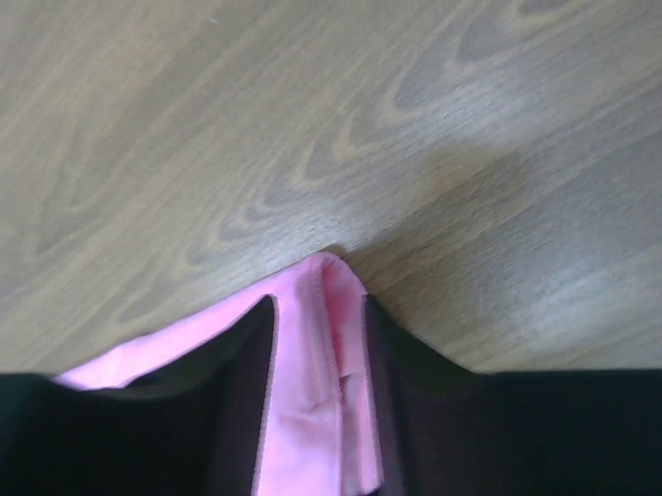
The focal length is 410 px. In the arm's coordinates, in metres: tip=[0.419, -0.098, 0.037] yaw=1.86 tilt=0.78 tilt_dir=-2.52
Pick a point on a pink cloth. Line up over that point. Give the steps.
Pink cloth: at (318, 434)
Spot straight below the gripper: (334, 290)
Offset right in the image ~ -0.009 m
Offset up in the image ~ -0.067 m
Image right, in the arm's axes = (cos(yaw), sin(yaw)) = (cos(1.86), sin(1.86)) = (-0.285, 0.958)
Image up, in the arm's axes = (-sin(yaw), cos(yaw)) = (-0.958, -0.285)
Move = offset right * image right + offset up * image up = -0.009 * (-0.285, 0.958) + (-0.067) * (-0.958, -0.285) = (0.067, 0.010) m
Goal = tip + move = (0.419, -0.098) + (0.067, 0.010) = (0.486, -0.088) m
Distance to move = sqrt(0.067**2 + 0.010**2) = 0.068 m
Lined up already (within 0.02 m)? 0.068 >= 0.02, so no
